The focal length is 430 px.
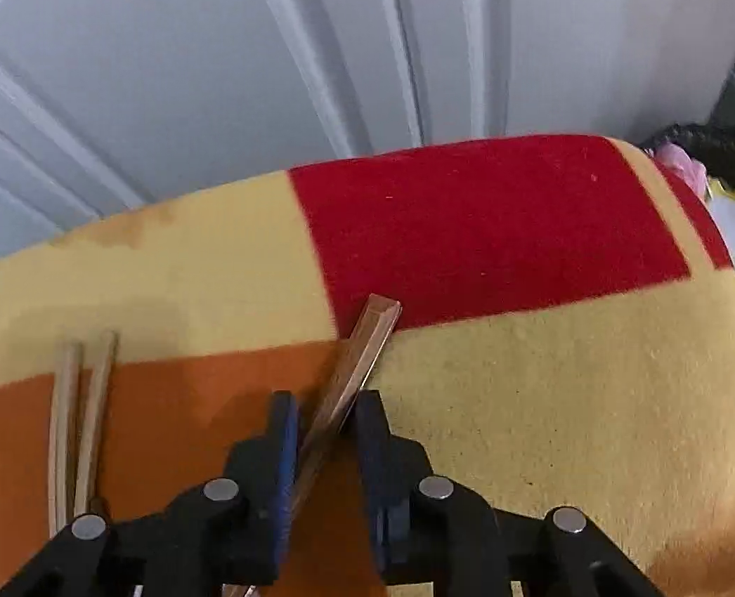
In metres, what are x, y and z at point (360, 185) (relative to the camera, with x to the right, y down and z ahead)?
(-0.002, -0.041, 0.154)

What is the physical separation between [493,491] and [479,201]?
0.093 meters

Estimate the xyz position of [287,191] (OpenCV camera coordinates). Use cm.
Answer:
(-3.0, -4.1, 16.0)

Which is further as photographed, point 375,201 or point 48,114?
point 48,114

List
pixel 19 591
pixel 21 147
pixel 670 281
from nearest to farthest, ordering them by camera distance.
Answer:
pixel 19 591
pixel 670 281
pixel 21 147

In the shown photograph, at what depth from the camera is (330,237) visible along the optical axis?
0.149 meters

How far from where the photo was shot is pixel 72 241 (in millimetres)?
178

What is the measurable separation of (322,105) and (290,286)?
0.336 m

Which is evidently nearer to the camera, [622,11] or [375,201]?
[375,201]

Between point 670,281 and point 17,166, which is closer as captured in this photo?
point 670,281

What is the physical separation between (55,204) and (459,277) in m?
0.582

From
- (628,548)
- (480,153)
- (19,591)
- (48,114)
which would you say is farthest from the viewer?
(48,114)

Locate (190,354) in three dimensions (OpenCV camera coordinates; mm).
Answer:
(-63, 20, 144)

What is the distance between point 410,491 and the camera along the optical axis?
8.3 cm

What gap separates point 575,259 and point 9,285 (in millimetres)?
274

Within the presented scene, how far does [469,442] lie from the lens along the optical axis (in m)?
0.118

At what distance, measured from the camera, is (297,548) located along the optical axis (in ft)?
0.375

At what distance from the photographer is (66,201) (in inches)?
18.84

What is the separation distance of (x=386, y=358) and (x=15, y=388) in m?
0.180

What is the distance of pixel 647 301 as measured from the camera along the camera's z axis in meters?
0.120

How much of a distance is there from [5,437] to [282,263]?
0.546 feet

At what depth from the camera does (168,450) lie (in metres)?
0.133

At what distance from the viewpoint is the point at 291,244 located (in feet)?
0.496
